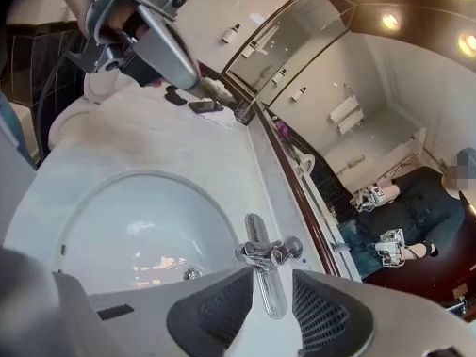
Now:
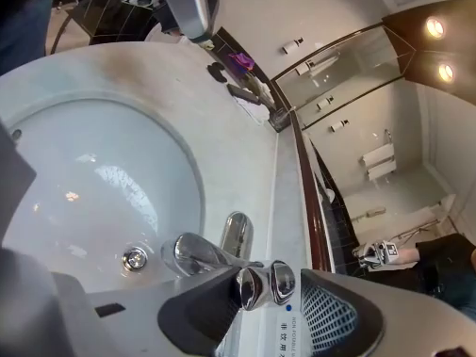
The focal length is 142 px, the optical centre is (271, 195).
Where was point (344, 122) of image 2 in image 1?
[303, 90]
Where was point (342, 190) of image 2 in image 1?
[320, 150]
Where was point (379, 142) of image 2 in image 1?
[341, 97]
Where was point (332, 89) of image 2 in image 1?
[283, 64]
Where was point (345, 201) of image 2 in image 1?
[326, 159]
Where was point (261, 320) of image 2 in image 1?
[290, 273]
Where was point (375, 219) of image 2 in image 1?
[358, 168]
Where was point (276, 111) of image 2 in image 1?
[238, 104]
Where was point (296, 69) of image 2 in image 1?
[242, 54]
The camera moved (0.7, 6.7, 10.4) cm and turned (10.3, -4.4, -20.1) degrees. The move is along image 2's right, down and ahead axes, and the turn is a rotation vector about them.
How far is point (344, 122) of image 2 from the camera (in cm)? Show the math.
Match in image 1: (303, 90)
Lens distortion: too large to triangulate
Depth by eye ≈ 112.8 cm
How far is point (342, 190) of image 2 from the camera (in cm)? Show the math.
Match in image 1: (320, 150)
Lens distortion: too large to triangulate
Depth by eye ≈ 167.4 cm
